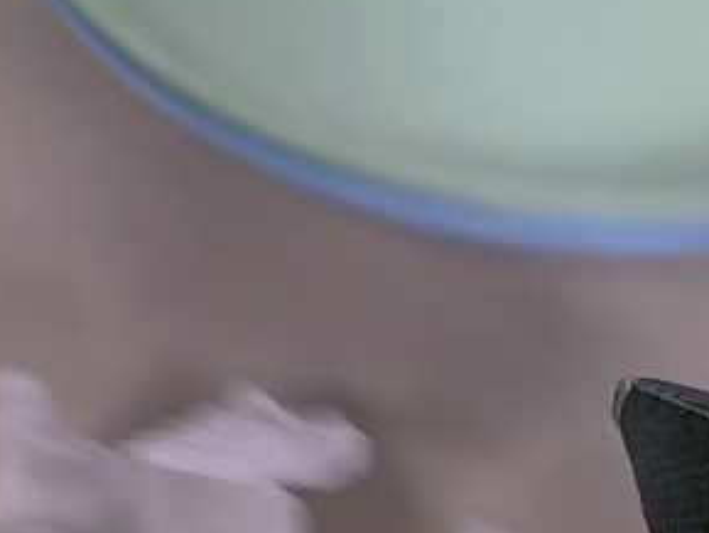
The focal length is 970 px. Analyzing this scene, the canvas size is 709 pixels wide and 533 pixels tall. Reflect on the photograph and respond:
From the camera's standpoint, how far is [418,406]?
0.430 feet

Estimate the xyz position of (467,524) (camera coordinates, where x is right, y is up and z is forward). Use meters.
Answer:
(0.014, -0.032, 0.121)

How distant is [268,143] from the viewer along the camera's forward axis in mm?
140

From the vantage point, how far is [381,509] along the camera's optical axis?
12.3 cm

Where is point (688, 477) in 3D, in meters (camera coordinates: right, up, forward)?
(0.030, -0.019, 0.093)

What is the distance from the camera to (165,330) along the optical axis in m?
0.139

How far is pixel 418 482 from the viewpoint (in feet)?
0.410

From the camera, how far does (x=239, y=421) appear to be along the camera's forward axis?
0.127m

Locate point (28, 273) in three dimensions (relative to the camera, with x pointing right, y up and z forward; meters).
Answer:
(-0.050, -0.001, 0.146)

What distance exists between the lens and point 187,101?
5.71 inches

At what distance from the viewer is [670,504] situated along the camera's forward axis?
0.313 ft

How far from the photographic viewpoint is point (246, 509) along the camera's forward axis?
0.117m
